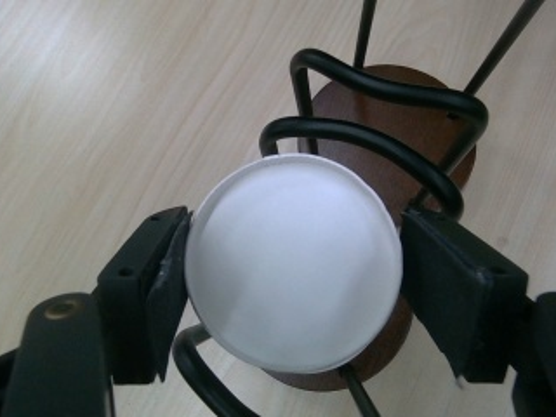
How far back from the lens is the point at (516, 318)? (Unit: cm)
~6.9 centimeters

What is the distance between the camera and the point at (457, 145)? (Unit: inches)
~5.5 inches

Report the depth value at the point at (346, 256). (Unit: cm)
~8.4 centimeters

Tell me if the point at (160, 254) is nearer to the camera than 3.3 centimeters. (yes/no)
No

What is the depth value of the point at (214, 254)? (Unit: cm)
~8.6 centimeters

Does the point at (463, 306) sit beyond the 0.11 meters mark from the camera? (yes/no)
No

